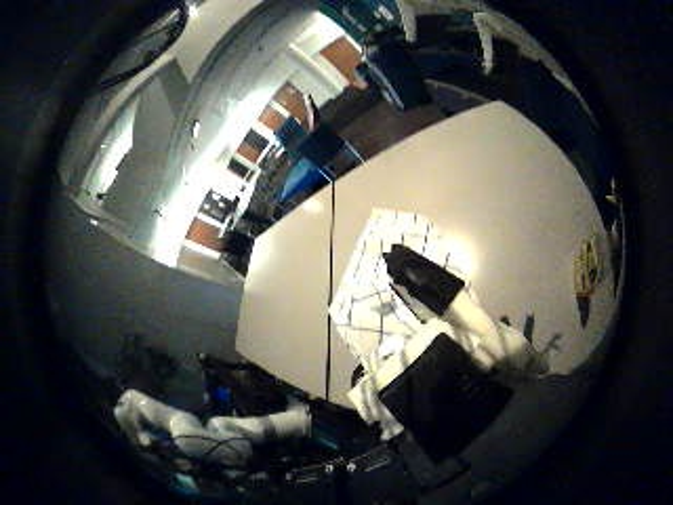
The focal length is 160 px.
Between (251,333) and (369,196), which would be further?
(251,333)

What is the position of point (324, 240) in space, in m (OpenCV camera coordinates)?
(-0.035, -0.032, 0.602)

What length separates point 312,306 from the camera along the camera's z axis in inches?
20.07

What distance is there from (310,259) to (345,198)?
0.285m

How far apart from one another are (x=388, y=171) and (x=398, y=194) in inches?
5.25

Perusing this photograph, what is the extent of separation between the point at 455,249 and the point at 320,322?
0.410 m

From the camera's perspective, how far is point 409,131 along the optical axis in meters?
1.706

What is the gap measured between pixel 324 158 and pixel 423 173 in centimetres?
144.9

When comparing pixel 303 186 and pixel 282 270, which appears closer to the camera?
pixel 282 270

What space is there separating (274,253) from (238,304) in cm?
151.2

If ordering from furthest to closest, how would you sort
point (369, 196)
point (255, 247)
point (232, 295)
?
point (232, 295), point (255, 247), point (369, 196)

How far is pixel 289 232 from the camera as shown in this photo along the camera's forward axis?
2.828 feet

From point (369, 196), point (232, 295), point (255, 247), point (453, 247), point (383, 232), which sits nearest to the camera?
point (453, 247)

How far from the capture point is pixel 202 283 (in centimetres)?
154.6

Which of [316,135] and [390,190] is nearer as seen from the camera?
[390,190]

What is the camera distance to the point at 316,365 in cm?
39.9

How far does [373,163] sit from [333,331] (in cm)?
64.1

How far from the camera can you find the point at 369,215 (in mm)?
504

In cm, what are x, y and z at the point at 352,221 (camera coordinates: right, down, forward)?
(6.3, -9.5, 54.6)

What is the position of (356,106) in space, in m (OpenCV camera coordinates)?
(0.565, -3.635, 3.133)

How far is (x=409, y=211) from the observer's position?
0.407m

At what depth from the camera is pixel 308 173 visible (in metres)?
1.778

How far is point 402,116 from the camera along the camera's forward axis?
192.6cm
